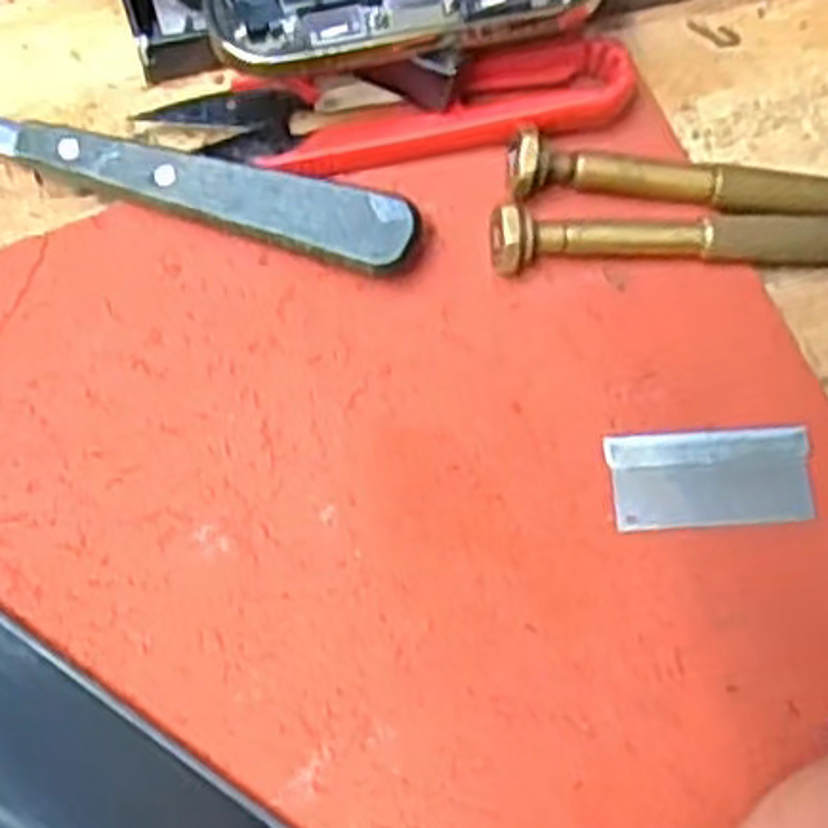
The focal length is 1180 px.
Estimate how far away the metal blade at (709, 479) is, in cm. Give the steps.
Opposite edges: (611, 484), (810, 472)
Real size: about 3.9 cm
Apparent size = sqrt((810 - 611)^2 + (484 - 472)^2) = 199 px
Distance = focal length * real size / apparent size = 1180 * 3.9 / 199 = 23.1 cm
